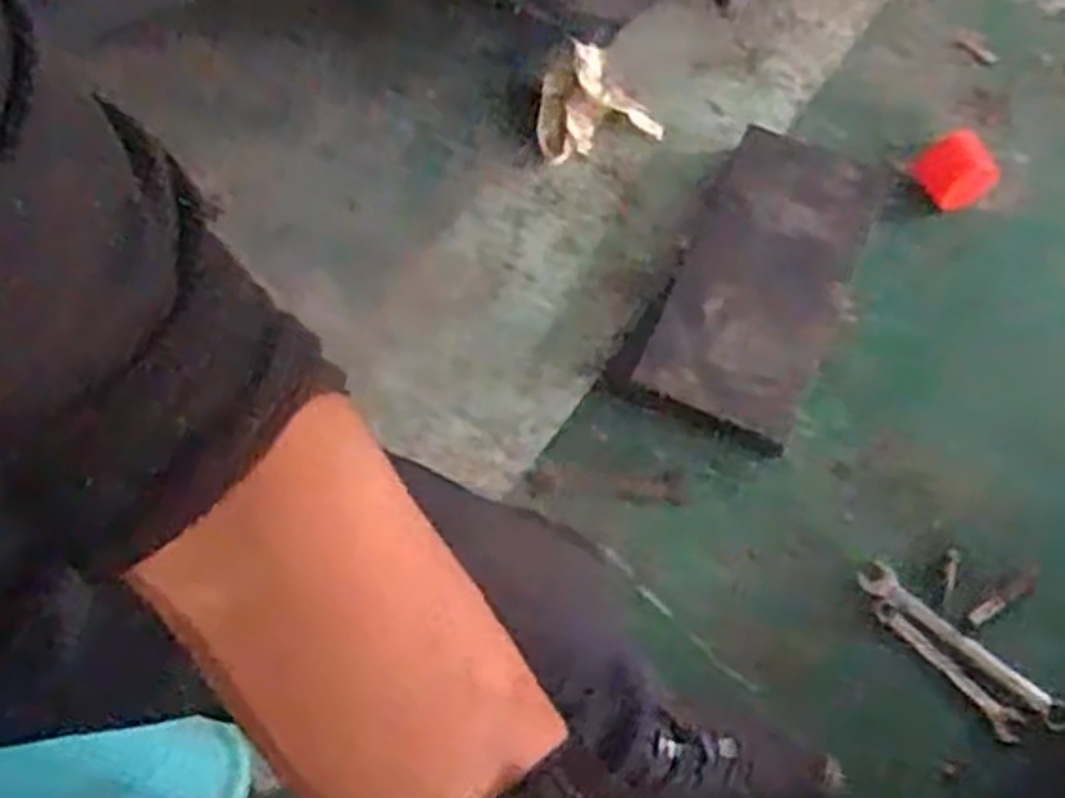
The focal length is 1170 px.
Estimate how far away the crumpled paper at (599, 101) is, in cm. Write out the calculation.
Opposite edges: (533, 133), (665, 133)
Physical size ≈ 13.7 cm
Apparent size = 665 - 533 = 132 px
Depth = focal length · physical size / apparent size = 1170 · 13.7 / 132 = 121.4 cm
